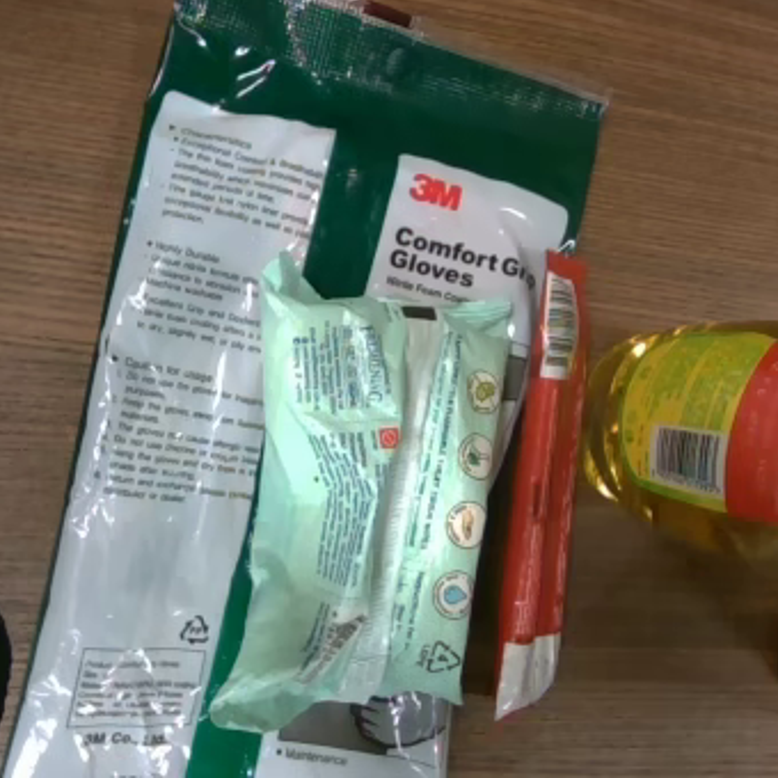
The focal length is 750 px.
Turned a quarter turn clockwise, would the slim red packet located at column 538, row 538 sit above the pale green wipes pack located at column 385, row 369 in the picture?
Answer: No.
If pixel rows were numbered from the bottom of the photo upward, which of the slim red packet located at column 538, row 538 or the pale green wipes pack would sit on a higher-numbered row?
Answer: The pale green wipes pack.
Nudging the slim red packet located at column 538, row 538 sideways with fingers on its left side in the camera's view: toward the gripper or away from the gripper?
Answer: Away from the gripper.
